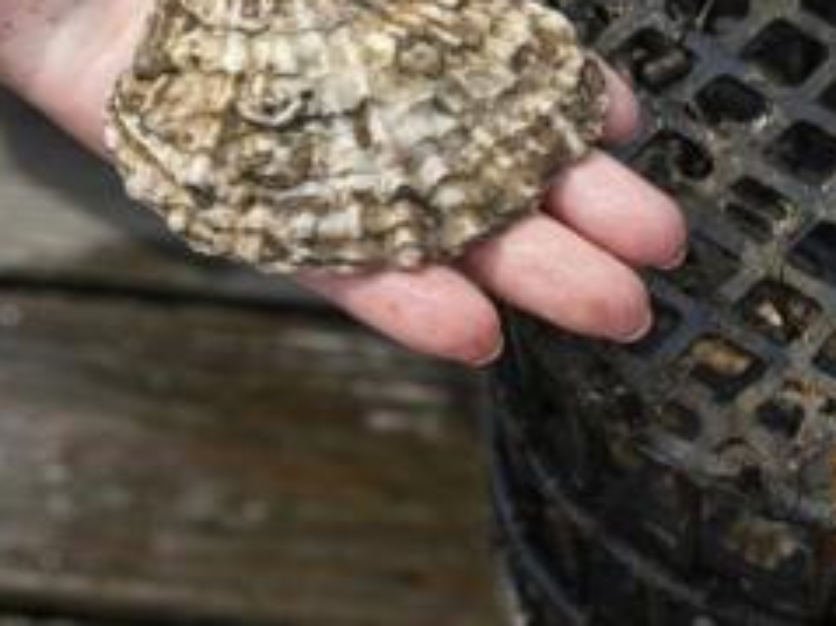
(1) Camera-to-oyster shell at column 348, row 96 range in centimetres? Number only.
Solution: 55.5
